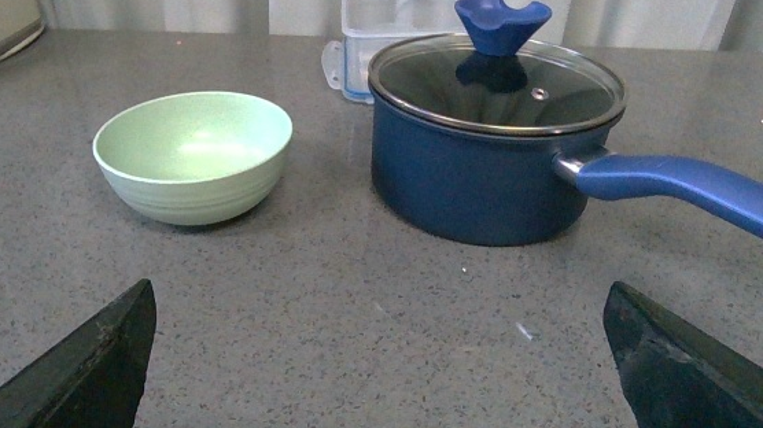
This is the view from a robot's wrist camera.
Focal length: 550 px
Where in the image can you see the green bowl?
195,155
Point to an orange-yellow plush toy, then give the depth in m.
I can't answer that: there isn't an orange-yellow plush toy in the photo.
